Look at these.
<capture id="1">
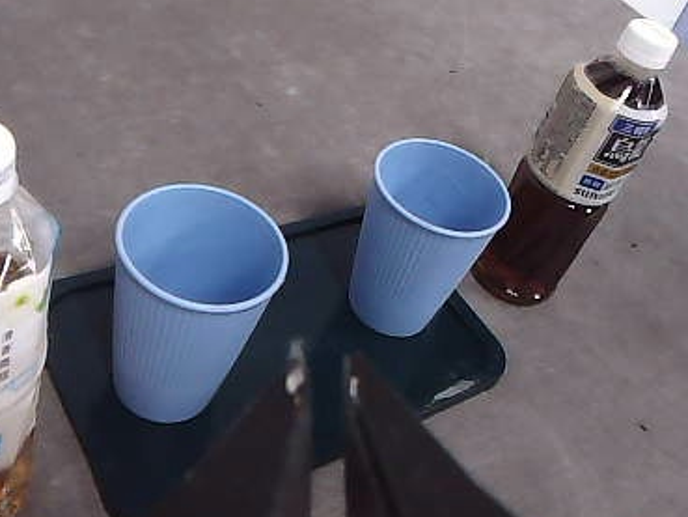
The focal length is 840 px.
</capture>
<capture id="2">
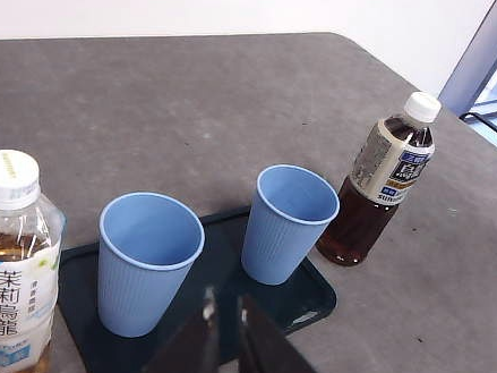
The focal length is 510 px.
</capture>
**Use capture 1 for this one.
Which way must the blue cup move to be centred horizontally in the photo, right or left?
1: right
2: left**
1

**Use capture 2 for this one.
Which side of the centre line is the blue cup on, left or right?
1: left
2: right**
1

